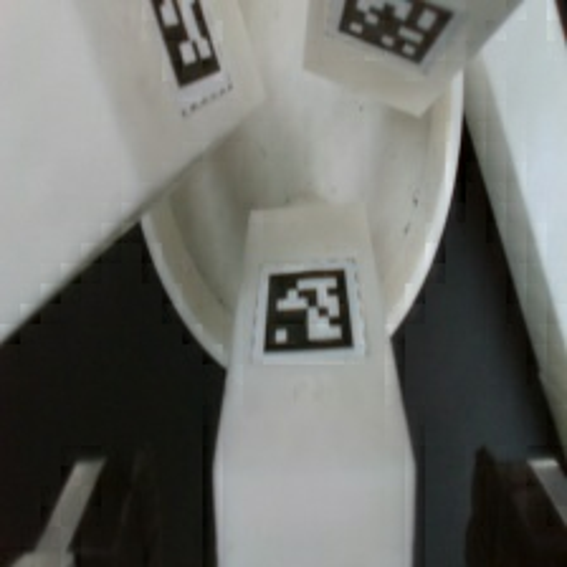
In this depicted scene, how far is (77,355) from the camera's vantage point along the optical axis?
169mm

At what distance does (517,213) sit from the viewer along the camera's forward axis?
12.7 centimetres

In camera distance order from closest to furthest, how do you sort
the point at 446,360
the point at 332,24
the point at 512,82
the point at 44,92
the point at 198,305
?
1. the point at 44,92
2. the point at 332,24
3. the point at 512,82
4. the point at 198,305
5. the point at 446,360

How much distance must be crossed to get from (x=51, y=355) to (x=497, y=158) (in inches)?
6.94

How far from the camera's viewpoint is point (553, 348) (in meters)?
0.14

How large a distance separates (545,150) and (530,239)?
0.052 feet

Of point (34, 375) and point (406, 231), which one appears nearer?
point (406, 231)

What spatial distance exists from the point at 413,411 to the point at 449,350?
0.02 metres

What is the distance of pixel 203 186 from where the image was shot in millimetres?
144

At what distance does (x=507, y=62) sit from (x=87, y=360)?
16.6 centimetres

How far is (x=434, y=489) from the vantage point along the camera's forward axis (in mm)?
170

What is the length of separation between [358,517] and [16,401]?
0.17 meters

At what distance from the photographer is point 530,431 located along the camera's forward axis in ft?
0.54

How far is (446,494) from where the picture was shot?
0.559ft

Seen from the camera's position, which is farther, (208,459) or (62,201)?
(208,459)

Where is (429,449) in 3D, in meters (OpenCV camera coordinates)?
(0.059, 0.040, 0.168)

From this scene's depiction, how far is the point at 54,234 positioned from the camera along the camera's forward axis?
0.07 m

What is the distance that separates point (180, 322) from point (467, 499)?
0.418 ft

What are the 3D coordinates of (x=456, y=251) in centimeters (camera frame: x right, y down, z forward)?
(6.5, -0.6, 15.5)

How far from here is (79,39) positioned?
0.06 metres

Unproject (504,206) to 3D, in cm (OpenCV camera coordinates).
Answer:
(7.4, -1.4, 13.6)

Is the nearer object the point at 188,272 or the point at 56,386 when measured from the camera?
the point at 188,272

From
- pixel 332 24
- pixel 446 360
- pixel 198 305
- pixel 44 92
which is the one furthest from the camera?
pixel 446 360
